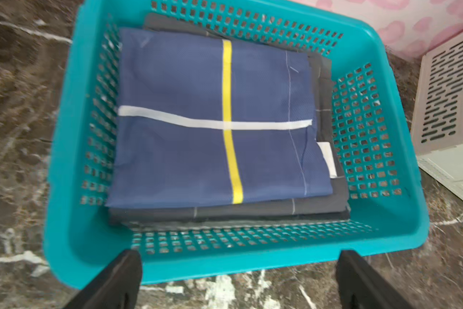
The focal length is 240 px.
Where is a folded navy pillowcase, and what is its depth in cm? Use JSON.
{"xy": [169, 157], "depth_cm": 20.8}
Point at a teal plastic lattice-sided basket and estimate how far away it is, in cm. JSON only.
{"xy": [66, 141], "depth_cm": 16.7}
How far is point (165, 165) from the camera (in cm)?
20.3
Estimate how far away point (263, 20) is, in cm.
29.5
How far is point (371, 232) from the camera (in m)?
0.253
